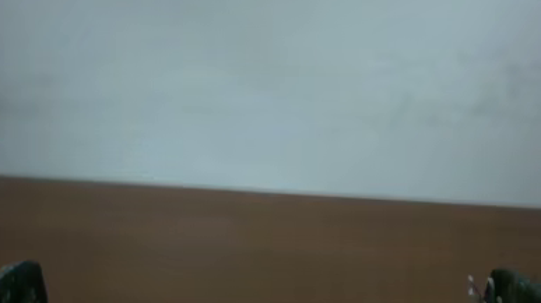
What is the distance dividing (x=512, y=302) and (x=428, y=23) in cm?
53.0

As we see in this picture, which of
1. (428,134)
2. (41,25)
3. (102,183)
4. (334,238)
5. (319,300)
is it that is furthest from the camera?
(102,183)

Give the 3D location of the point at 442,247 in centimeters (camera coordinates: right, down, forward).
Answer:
(19.9, 11.1, 53.2)

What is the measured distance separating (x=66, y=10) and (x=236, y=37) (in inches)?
10.55

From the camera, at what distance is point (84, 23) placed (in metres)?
0.663

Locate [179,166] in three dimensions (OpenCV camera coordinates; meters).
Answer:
(-0.143, 0.024, 0.719)

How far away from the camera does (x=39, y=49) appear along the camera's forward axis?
2.291ft

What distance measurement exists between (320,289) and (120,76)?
43.3cm

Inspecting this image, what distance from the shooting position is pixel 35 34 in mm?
690

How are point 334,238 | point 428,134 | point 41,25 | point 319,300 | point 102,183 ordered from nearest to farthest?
point 319,300 < point 334,238 < point 428,134 < point 41,25 < point 102,183

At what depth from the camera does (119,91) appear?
69.4cm

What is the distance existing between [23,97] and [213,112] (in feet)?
1.089

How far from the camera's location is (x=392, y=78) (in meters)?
0.593

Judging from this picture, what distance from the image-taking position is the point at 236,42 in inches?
24.52

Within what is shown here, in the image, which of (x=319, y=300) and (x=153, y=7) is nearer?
(x=319, y=300)

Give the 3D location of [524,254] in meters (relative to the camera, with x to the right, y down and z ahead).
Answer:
(0.282, 0.114, 0.510)

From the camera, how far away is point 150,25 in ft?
2.105

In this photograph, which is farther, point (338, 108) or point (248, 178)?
point (248, 178)

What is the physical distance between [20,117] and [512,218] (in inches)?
30.02

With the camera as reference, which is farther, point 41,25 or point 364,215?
point 41,25

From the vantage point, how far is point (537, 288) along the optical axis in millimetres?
82

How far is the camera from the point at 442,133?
23.85 inches

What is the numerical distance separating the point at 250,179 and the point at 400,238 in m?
0.243
